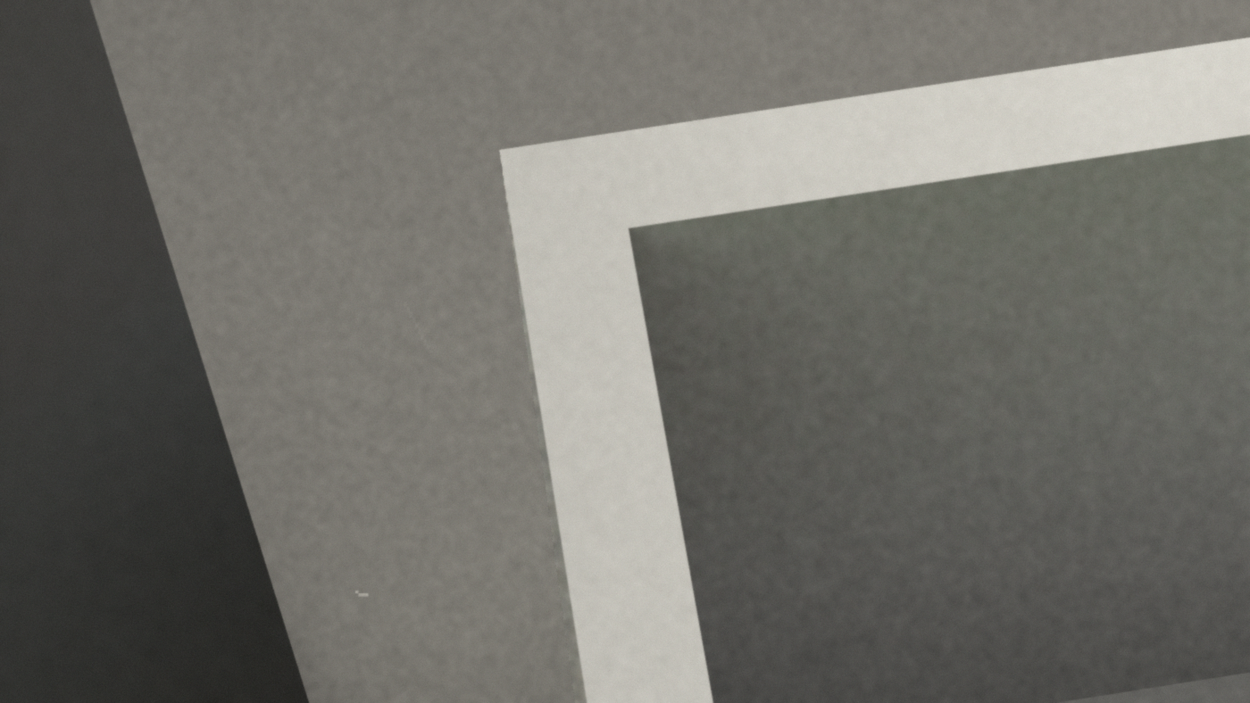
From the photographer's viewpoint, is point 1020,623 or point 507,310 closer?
point 1020,623

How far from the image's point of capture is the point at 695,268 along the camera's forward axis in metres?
0.41

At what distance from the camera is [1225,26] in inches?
24.03

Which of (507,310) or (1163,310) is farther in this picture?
(507,310)

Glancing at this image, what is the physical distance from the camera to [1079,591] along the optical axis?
506 mm

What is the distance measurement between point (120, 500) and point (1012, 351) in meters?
0.12

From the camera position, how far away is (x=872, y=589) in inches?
19.44

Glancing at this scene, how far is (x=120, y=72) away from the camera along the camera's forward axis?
61.5 cm

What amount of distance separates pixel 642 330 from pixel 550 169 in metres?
0.03

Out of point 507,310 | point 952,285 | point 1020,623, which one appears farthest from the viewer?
point 507,310

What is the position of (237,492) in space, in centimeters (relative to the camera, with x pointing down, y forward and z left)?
(2.0, 46.0, 5.4)

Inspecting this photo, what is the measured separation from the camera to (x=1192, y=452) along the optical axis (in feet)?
1.54

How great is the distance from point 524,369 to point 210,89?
0.276 ft

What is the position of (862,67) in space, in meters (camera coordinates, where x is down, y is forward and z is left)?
(-0.052, 0.609, -0.044)

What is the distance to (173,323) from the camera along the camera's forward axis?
0.42m

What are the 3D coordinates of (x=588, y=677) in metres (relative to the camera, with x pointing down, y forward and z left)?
(0.036, 0.367, 0.004)

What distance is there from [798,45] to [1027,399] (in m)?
0.18

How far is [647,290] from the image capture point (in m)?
0.41

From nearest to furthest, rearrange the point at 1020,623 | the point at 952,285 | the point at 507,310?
the point at 952,285 → the point at 1020,623 → the point at 507,310

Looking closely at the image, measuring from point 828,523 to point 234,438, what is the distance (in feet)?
0.47

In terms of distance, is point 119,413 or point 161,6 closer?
point 119,413

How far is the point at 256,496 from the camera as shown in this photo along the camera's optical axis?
1.874 feet

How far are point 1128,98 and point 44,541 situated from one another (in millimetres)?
151
